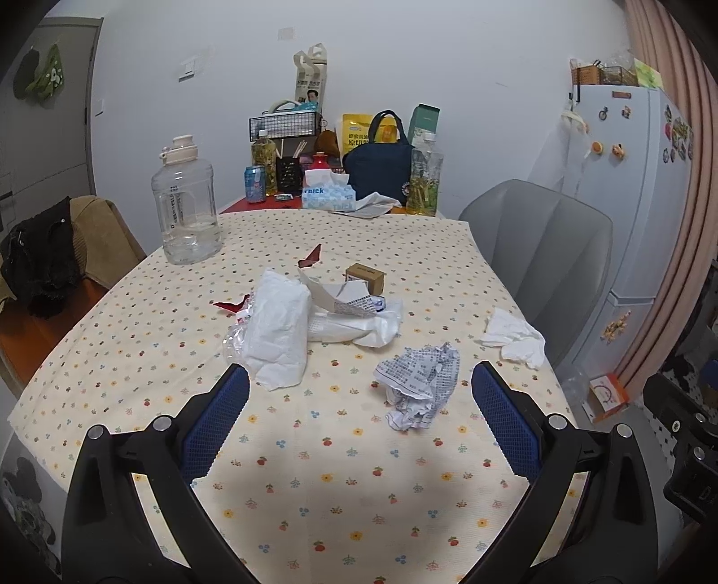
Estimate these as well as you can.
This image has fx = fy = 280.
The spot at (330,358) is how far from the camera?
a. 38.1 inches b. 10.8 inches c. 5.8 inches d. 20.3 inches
b. 10.8 inches
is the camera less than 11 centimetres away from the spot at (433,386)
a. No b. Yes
a. No
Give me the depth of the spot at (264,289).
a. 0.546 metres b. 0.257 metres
b. 0.257 metres
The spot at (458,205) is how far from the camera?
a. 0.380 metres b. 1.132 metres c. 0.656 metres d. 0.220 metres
b. 1.132 metres
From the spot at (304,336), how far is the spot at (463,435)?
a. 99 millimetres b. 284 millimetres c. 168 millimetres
c. 168 millimetres
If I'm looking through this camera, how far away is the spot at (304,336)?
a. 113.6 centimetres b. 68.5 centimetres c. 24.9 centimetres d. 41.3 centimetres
c. 24.9 centimetres
